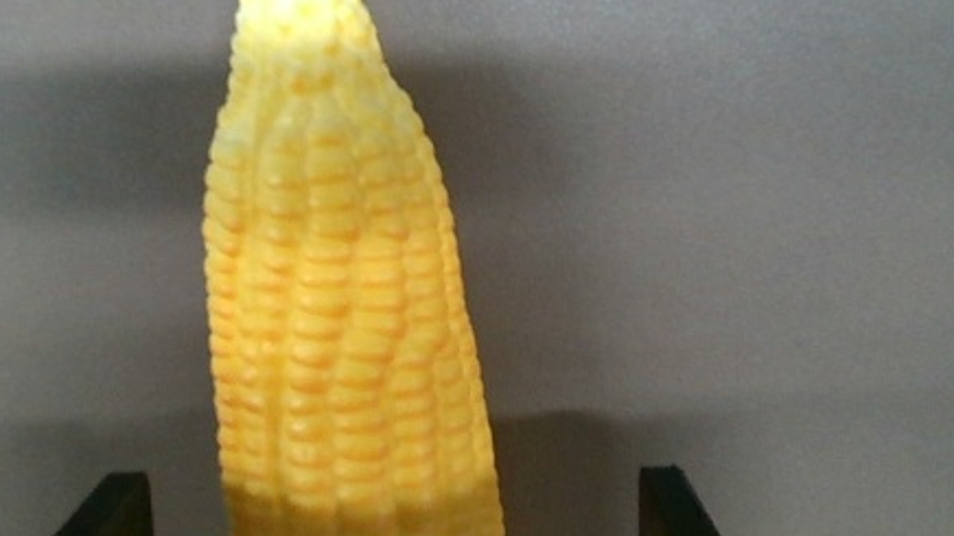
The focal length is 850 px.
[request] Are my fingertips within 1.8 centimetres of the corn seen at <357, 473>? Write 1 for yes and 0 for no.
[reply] 0
